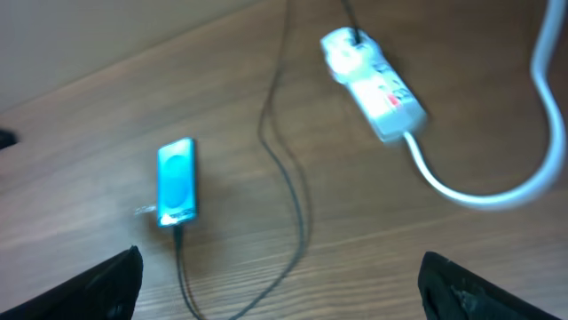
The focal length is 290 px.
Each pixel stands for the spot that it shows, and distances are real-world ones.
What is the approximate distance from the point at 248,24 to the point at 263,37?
5.9 cm

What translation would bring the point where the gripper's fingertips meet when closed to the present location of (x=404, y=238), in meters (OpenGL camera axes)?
(0.149, -0.061, -0.251)

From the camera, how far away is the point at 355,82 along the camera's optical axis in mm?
421

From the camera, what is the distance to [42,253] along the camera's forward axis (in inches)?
20.12

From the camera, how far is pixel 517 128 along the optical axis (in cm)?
35.5

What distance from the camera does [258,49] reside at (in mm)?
547

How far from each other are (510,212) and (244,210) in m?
0.330

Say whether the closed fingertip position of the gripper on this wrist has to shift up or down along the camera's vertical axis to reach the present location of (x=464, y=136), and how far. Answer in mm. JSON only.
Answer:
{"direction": "up", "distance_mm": 64}

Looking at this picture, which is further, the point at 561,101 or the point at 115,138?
the point at 115,138

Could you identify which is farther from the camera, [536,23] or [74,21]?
[74,21]

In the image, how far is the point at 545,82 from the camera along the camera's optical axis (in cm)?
36.5

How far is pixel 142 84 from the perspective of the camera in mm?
612

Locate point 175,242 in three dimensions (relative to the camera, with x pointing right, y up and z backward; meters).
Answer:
(-0.162, -0.127, -0.438)

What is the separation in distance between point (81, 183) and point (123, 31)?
332 mm

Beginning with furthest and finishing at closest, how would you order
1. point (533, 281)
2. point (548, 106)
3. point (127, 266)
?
point (548, 106)
point (533, 281)
point (127, 266)

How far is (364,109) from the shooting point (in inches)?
16.32

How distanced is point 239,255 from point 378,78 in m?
0.319

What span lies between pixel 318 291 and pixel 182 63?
0.505 meters

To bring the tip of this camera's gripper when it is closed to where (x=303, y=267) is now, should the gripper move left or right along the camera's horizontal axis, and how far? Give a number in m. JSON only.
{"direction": "right", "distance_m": 0.029}

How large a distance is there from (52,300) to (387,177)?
14.59 inches

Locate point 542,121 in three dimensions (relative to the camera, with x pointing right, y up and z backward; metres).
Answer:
(0.321, 0.046, -0.350)

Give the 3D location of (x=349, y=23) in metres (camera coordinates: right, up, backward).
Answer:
(0.120, 0.239, -0.505)

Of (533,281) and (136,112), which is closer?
(533,281)

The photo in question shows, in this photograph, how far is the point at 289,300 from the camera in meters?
0.358

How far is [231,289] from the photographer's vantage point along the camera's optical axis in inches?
15.13

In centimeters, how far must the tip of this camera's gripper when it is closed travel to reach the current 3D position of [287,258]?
29.9

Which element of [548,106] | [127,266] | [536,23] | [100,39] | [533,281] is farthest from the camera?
[100,39]
